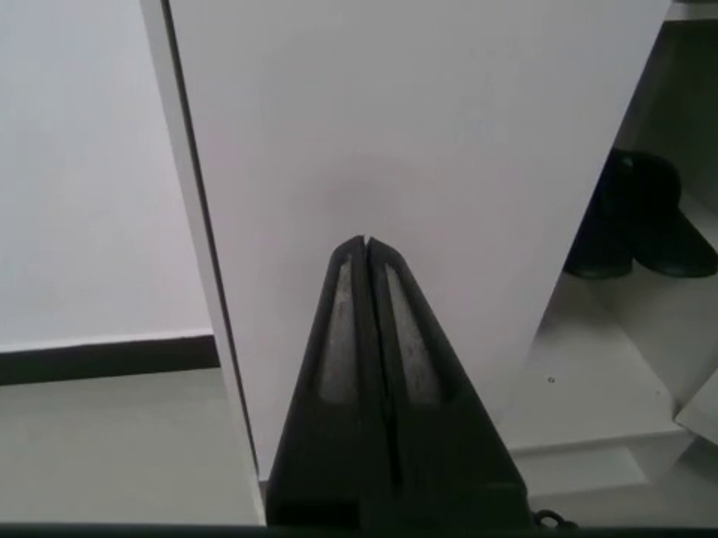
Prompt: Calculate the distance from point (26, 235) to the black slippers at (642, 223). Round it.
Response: 63 centimetres

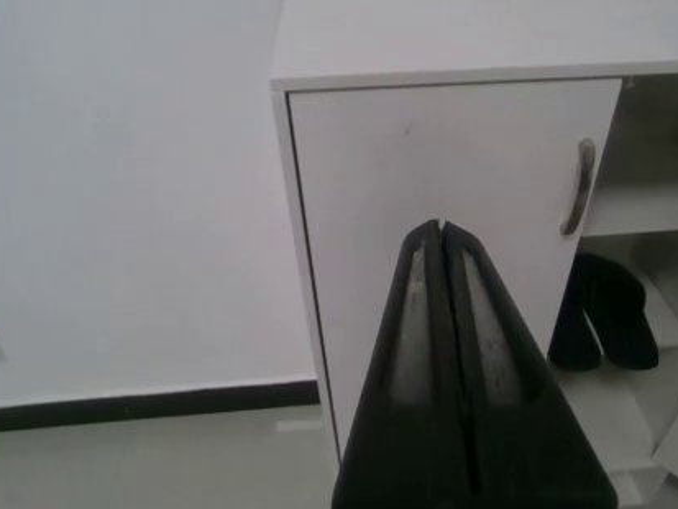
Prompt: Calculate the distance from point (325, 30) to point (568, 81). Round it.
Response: 18 centimetres

